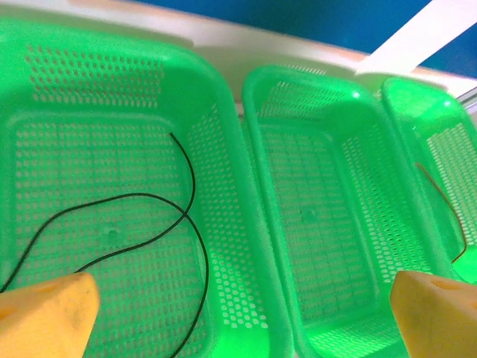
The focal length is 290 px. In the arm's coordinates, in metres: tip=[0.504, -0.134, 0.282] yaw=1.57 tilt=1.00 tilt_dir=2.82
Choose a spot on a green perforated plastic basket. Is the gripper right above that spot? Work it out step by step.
Green perforated plastic basket: at (93, 102)
Going straight down, the gripper lands at: (134, 315)
Gap right in the picture ≈ -0.085 m
Gap up in the picture ≈ 0.225 m
Picture right, in the arm's axes = (cos(yaw), sin(yaw)) = (cos(1.57), sin(1.57)) = (0.001, 1.000)
Picture up, in the arm's axes = (-sin(yaw), cos(yaw)) = (-1.000, 0.001)
Move = gap right × picture right + gap up × picture up = -0.085 × (0.001, 1.000) + 0.225 × (-1.000, 0.001) = (-0.225, -0.085) m
New position = tip + move = (0.504, -0.134) + (-0.225, -0.085) = (0.279, -0.219) m
Length of the move = √((-0.225)² + (-0.085)²) = 0.241 m
Lined up (within 0.02 m)? 0.241 ≥ 0.02, so no
